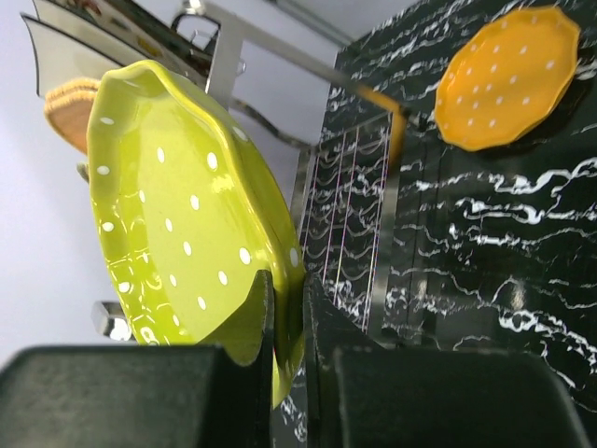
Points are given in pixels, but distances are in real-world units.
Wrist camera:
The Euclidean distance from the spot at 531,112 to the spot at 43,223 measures 754 millimeters.
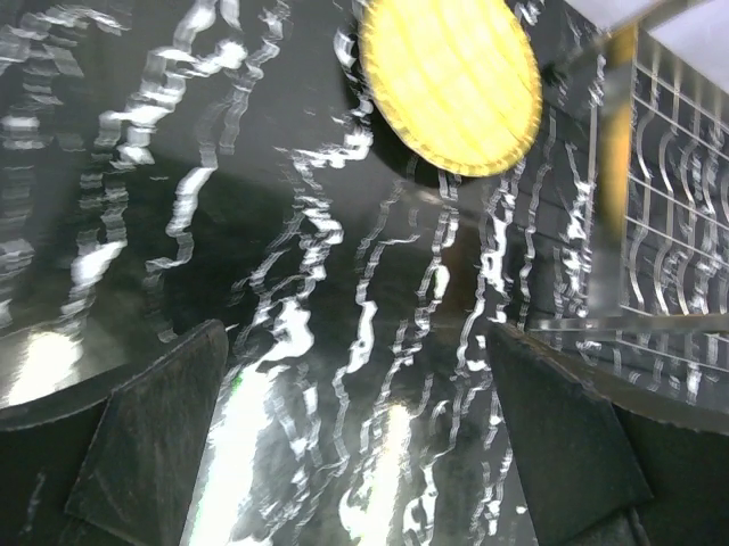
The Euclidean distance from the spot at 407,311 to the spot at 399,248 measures 49 millimeters.
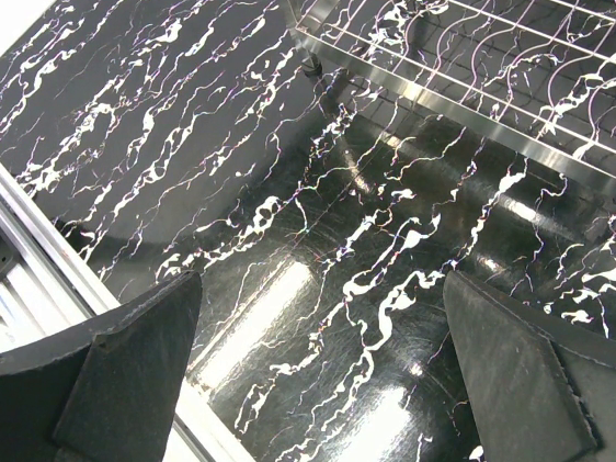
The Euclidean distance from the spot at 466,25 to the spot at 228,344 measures 435 millimeters.
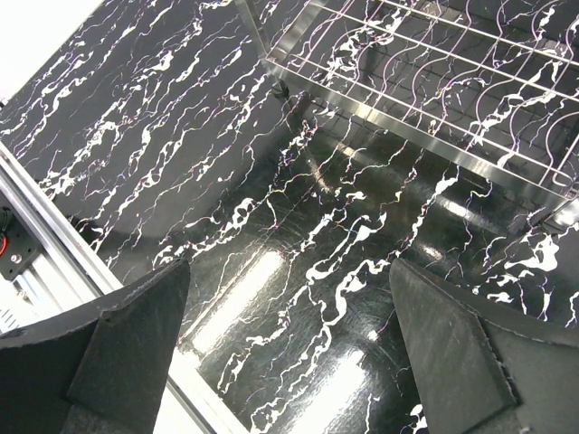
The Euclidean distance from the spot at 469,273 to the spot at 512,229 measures 68 millimeters.
